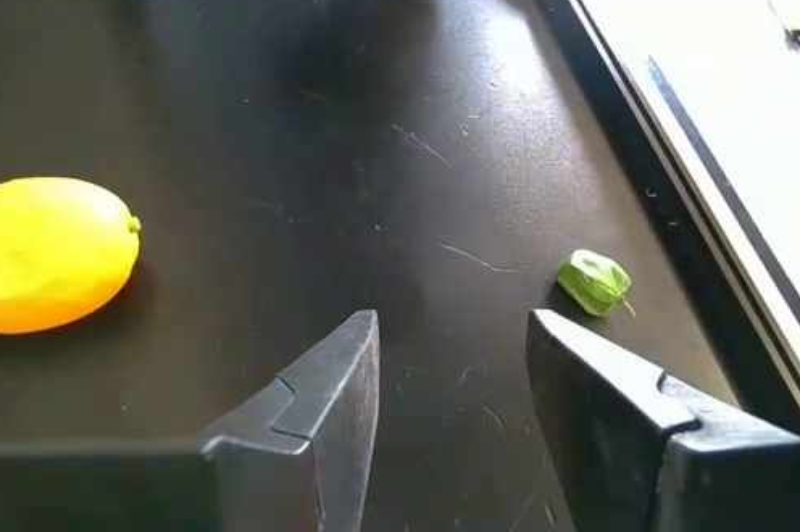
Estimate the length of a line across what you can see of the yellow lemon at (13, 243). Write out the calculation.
Actual size ≈ 5.5 cm
Edge pixels: (13, 181), (13, 332)
Apparent size = 332 - 181 = 151 px
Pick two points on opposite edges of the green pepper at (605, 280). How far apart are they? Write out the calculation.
Actual size ≈ 2.9 cm
Edge pixels: (582, 305), (619, 266)
Apparent size = sqrt((619 - 582)^2 + (305 - 266)^2) = 54 px
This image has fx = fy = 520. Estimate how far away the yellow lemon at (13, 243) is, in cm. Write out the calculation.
Distance = focal length * actual size / apparent size = 520 * 5.5 / 151 = 18.9 cm
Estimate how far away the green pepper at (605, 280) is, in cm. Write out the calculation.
Distance = focal length * actual size / apparent size = 520 * 2.9 / 54 = 27.9 cm
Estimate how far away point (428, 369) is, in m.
0.256
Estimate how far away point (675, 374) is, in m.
0.296
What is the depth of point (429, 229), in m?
0.294
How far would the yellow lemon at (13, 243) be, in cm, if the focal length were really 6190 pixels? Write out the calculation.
Distance = focal length * actual size / apparent size = 6190 * 5.5 / 151 = 225.5 cm
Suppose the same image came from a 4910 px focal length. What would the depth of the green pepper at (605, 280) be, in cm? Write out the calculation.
Distance = focal length * actual size / apparent size = 4910 * 2.9 / 54 = 263.7 cm
